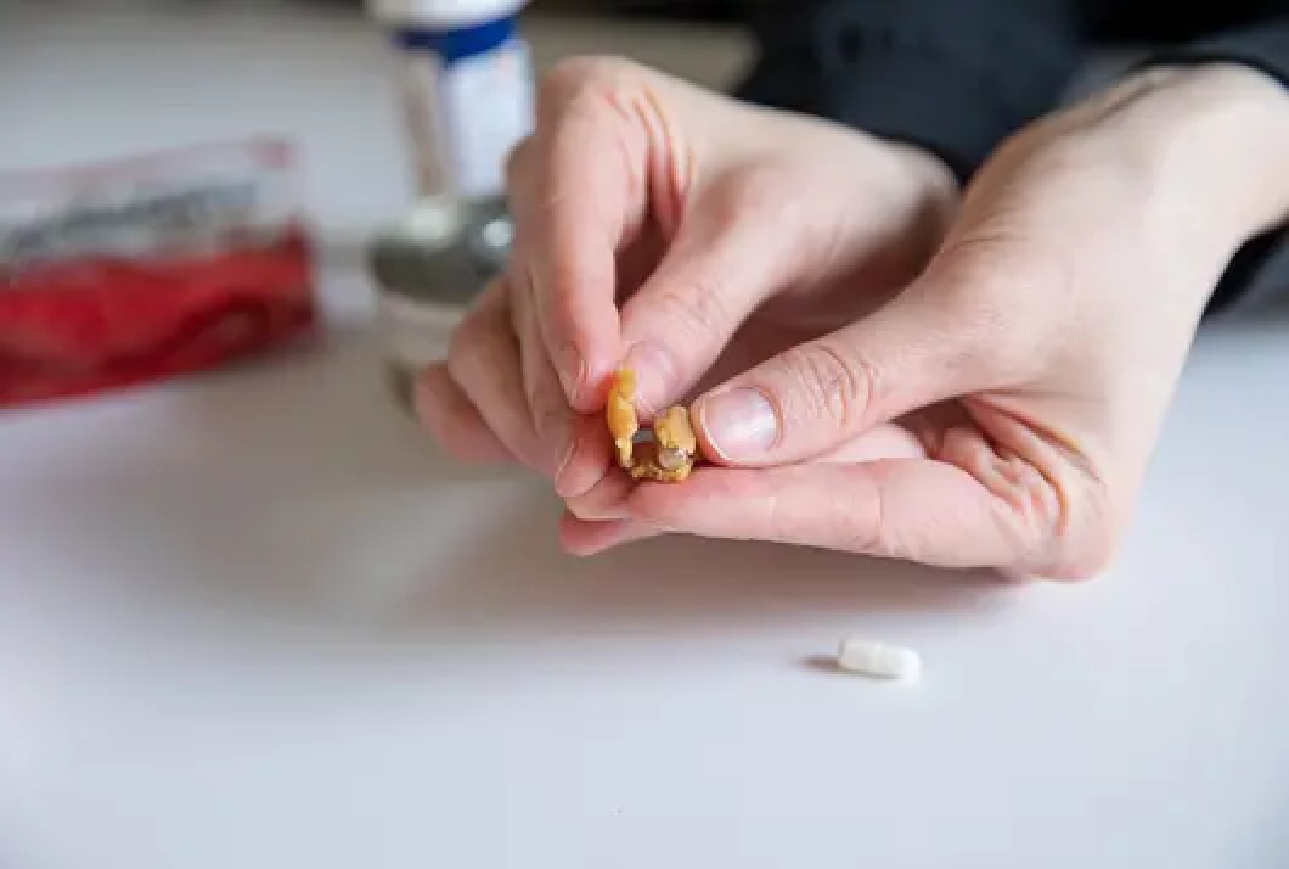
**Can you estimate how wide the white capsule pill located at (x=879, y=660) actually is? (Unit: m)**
0.006

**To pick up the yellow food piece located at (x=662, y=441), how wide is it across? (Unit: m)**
0.016

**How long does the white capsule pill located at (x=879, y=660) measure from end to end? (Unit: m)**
0.017

